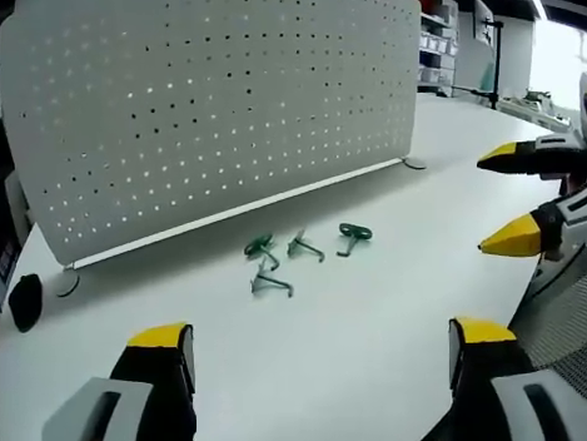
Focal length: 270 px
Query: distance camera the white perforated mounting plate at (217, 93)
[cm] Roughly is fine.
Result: 30 centimetres.
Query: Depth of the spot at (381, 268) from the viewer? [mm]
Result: 297 millimetres.
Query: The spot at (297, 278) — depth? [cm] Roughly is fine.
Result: 29 centimetres.
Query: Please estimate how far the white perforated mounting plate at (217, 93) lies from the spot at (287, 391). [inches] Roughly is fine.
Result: 13 inches.
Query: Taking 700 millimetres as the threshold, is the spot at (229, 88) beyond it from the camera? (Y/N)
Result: N.
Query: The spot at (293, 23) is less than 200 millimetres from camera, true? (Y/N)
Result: N.
